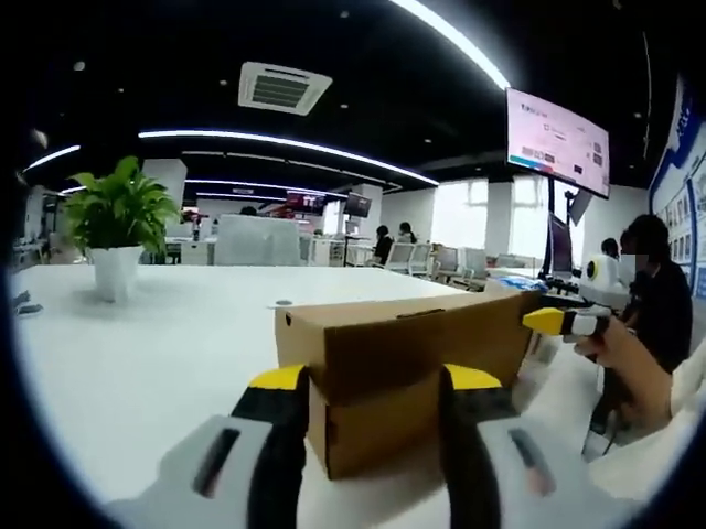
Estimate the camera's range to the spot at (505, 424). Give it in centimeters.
about 5.3 cm
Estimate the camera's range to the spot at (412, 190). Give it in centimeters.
about 592.9 cm
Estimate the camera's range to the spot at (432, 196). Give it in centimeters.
about 557.5 cm
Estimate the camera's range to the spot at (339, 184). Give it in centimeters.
about 590.1 cm
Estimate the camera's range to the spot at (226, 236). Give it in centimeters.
about 99.3 cm
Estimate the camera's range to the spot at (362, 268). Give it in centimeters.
about 128.3 cm
